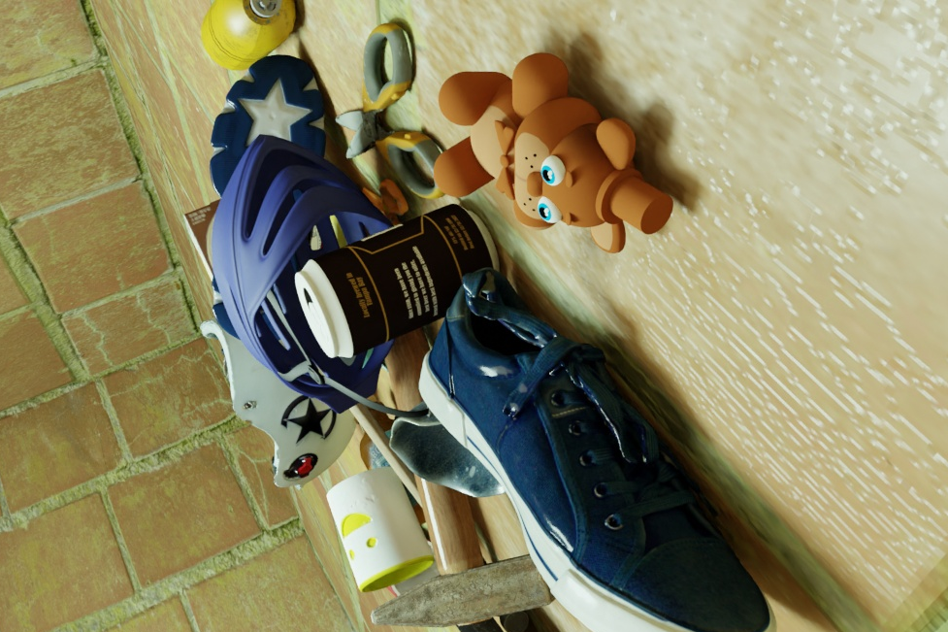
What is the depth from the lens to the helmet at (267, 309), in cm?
70.6
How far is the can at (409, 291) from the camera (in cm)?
61.3
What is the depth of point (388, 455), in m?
0.981
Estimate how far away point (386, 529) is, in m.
0.883
